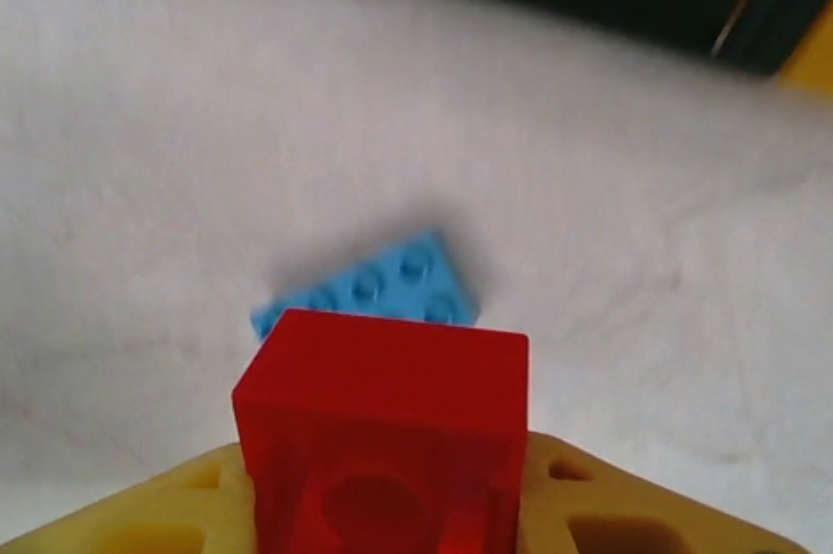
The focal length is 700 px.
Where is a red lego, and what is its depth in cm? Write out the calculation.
Location: (384, 427)
Endpoints: (253, 477), (519, 477)
Apparent size = 519 - 253 = 266 px
Physical size: about 3.0 cm
Depth = focal length * physical size / apparent size = 700 * 3.0 / 266 = 7.9 cm
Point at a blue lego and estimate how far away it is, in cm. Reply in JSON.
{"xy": [411, 281], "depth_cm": 20.1}
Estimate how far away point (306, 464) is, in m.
0.077
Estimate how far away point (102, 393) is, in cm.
25.7
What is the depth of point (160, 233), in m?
0.245
